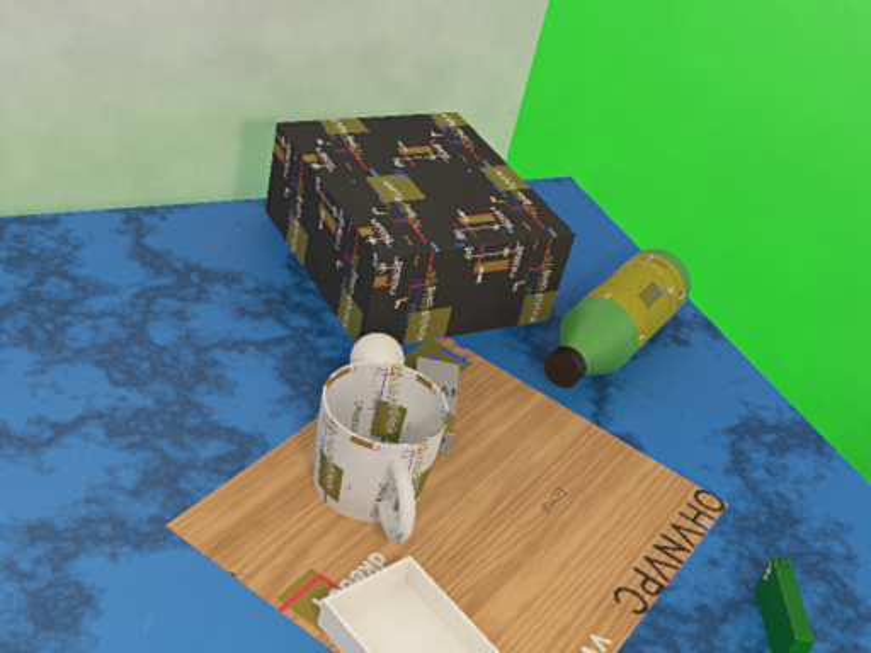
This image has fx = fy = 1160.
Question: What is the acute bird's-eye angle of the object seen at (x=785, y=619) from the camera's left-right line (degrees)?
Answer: 89°

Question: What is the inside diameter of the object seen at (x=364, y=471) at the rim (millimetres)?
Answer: 79 millimetres

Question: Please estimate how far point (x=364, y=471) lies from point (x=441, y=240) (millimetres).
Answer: 225 millimetres

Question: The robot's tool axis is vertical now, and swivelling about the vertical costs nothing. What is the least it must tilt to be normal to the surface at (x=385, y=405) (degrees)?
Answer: 87°

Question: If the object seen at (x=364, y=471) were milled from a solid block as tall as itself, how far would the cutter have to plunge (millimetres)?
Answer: 67 millimetres

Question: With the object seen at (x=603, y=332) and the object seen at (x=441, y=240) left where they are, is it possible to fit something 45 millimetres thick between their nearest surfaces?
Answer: no

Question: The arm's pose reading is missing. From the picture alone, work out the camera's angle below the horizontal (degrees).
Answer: 36°

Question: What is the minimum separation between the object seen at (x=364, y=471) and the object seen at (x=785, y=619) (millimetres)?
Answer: 230 millimetres

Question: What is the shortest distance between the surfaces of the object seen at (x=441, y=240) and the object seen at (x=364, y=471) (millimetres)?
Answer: 100 millimetres

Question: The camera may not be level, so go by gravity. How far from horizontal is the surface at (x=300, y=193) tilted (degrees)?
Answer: 90°

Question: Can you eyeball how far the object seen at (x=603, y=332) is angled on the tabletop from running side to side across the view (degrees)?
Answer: 56°

